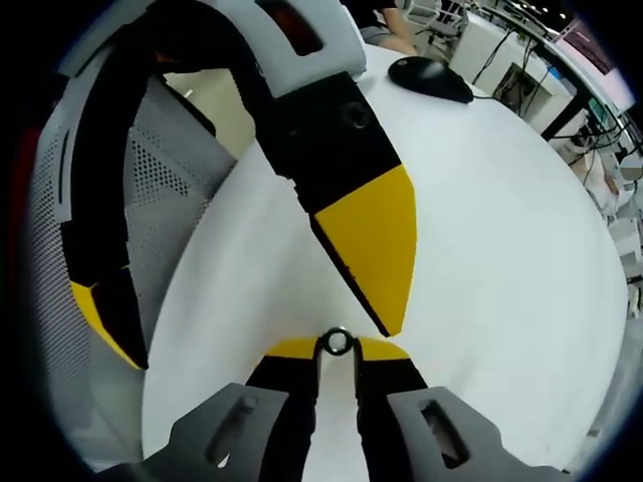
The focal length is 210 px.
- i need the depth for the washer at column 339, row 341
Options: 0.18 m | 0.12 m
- 0.12 m
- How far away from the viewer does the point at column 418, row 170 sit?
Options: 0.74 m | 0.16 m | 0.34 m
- 0.16 m
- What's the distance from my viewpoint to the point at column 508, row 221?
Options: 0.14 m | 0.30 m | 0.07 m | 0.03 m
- 0.14 m
